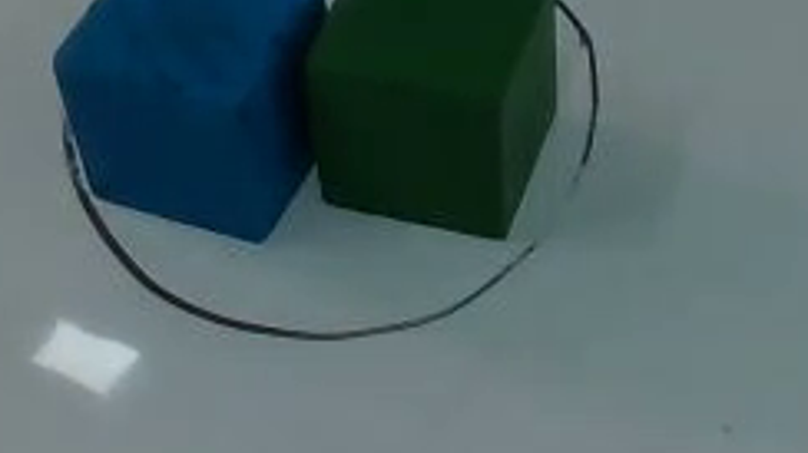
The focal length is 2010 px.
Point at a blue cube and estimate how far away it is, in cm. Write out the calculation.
Location: (183, 67)
Endpoints: (58, 55), (304, 110)
Span in the image = sqrt((304 - 58)**2 + (110 - 55)**2) = 252 px
True span ~ 5.9 cm
Depth = focal length * true span / span in the image = 2010 * 5.9 / 252 = 47.1 cm
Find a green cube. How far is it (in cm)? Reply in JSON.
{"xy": [432, 54], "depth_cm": 46.9}
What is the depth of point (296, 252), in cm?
50.1
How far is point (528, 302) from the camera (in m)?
0.49
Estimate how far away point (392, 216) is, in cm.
50.3
